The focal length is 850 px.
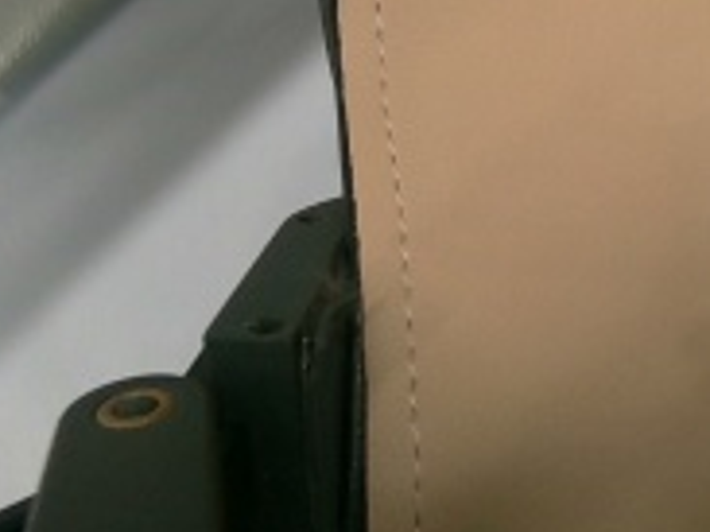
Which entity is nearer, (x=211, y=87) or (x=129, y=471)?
(x=129, y=471)

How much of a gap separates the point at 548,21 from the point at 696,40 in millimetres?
15

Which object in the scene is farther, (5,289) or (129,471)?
(5,289)

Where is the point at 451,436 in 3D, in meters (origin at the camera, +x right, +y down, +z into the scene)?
(0.009, 0.016, 0.079)

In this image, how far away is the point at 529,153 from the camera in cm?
8.2

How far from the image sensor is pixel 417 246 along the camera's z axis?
3.24 inches

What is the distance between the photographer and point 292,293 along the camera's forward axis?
8.3 centimetres

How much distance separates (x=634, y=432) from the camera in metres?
0.076

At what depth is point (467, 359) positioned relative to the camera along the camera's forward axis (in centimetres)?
8.0

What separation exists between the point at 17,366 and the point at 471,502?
0.569 feet

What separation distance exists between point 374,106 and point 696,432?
0.045 meters

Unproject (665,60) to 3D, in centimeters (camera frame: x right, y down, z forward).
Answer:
(3.1, -2.1, 8.0)

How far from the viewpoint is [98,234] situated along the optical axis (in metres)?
0.225

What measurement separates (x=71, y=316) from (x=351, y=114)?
15.7 centimetres

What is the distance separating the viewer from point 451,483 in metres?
0.078

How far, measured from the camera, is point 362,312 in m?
0.083

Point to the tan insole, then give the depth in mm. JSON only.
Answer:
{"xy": [587, 293], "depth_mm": 78}

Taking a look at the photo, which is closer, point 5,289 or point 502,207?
point 502,207
